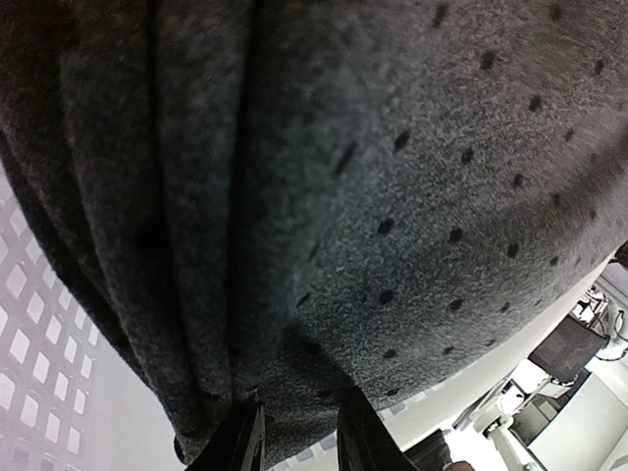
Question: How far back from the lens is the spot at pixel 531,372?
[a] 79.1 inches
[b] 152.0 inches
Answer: a

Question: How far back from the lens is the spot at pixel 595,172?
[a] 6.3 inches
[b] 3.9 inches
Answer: b

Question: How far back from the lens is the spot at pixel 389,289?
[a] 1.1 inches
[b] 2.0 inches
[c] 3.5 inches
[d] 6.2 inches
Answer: c

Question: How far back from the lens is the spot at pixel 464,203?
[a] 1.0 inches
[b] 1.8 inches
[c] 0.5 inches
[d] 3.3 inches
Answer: d

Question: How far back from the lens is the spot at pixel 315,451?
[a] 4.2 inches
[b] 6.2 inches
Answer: a

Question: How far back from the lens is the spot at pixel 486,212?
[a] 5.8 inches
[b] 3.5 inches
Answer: b

